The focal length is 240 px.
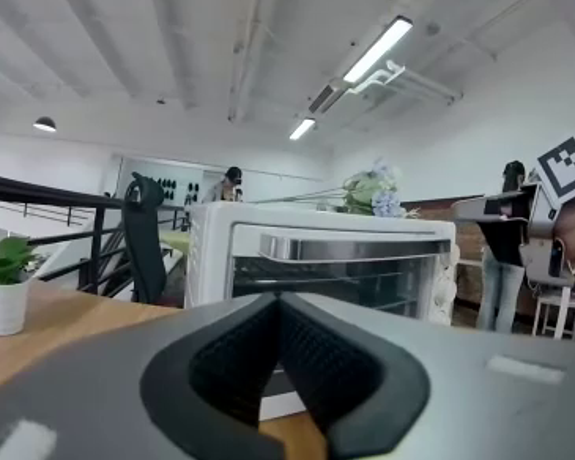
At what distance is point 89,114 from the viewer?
4.368 m

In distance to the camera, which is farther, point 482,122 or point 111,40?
point 111,40

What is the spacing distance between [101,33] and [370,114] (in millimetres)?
5333

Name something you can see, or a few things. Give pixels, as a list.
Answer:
- metal handle bar [345,248]

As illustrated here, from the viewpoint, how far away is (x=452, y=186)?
290.6 cm

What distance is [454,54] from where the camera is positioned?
2.224 m

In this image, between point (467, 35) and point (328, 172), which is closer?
point (467, 35)

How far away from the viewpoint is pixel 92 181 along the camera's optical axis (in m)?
4.644

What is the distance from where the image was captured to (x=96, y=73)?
11.575 feet

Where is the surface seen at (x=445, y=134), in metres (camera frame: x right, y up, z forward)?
(2.356, 1.304, 2.953)

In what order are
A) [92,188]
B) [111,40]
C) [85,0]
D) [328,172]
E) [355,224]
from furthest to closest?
[328,172]
[92,188]
[111,40]
[85,0]
[355,224]

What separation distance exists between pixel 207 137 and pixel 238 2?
367.0 centimetres

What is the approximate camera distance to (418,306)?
0.378 m

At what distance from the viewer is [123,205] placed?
880 mm

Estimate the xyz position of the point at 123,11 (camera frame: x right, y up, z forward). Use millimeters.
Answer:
(-2453, 3085, 2089)

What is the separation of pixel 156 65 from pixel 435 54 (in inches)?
191.54

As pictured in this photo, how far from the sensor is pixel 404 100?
351.1 centimetres

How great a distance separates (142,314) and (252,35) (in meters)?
3.419
